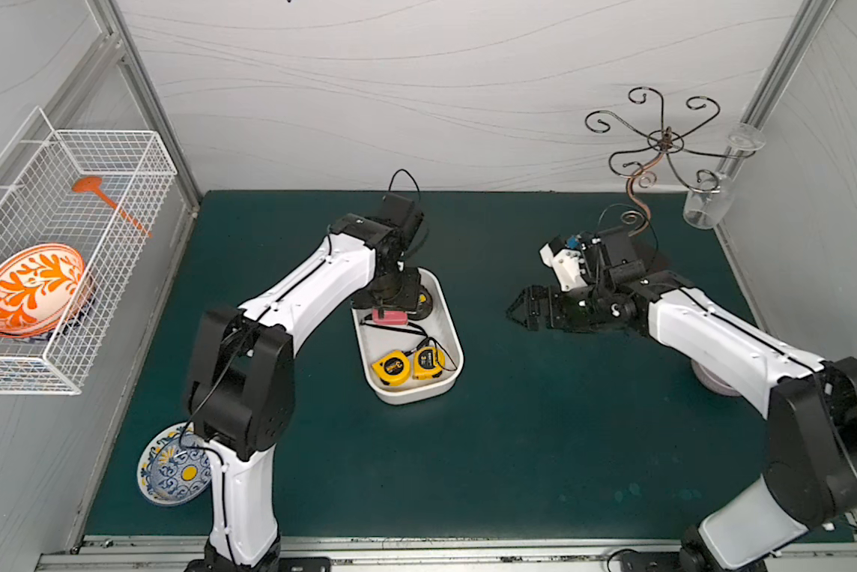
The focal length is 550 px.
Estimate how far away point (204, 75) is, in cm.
101.9
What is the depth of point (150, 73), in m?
1.016
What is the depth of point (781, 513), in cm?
49.7
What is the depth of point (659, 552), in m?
0.772
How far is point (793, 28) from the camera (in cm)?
96.5
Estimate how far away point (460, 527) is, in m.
0.801
